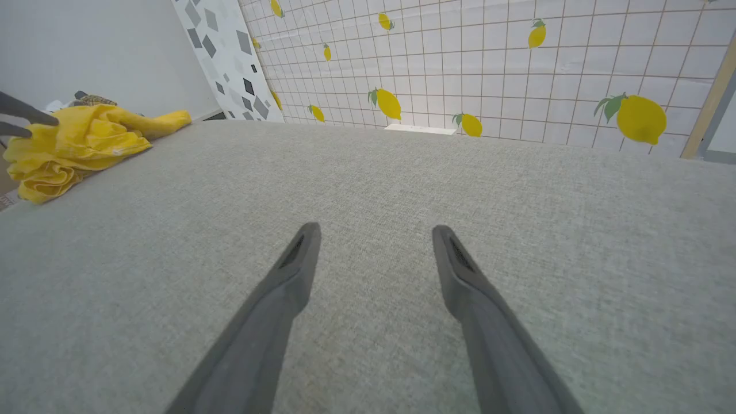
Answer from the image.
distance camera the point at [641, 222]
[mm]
125mm
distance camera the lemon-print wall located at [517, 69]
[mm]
608mm
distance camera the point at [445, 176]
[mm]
185mm
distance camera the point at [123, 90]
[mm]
1490mm
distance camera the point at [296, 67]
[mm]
1021mm
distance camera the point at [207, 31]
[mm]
1209mm
